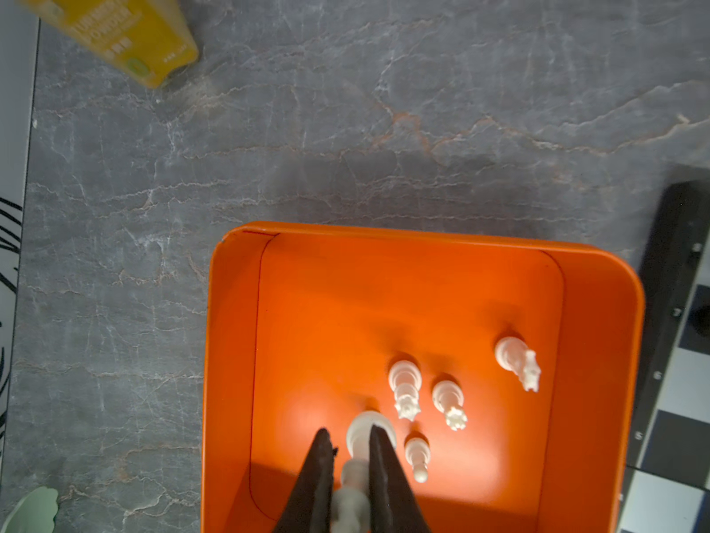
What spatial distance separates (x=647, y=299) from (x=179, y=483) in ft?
1.038

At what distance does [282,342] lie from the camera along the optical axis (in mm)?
193

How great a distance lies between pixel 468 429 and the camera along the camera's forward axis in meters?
0.180

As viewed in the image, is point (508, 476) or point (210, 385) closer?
point (210, 385)

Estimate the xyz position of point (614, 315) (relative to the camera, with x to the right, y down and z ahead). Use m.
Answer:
(0.112, 0.020, 0.128)

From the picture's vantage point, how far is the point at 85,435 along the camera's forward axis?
22.0 cm

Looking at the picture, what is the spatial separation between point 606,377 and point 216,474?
7.55 inches

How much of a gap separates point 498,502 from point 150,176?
0.299m

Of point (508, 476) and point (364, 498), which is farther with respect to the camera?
point (508, 476)

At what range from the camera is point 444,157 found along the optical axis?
0.589ft

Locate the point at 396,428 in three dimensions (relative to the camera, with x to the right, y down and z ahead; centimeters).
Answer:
(2.6, 9.5, 18.5)

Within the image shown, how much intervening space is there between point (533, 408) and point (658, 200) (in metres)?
0.129

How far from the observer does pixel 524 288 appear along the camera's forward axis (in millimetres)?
173

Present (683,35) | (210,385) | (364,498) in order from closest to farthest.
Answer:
(364,498)
(210,385)
(683,35)

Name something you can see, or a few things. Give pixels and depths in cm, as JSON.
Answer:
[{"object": "yellow jar", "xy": [122, 28], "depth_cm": 15.4}, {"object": "orange tray", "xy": [597, 323], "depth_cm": 13.9}]

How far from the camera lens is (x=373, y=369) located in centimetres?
18.6

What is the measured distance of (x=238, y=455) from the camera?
179 mm

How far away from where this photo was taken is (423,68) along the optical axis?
0.179m
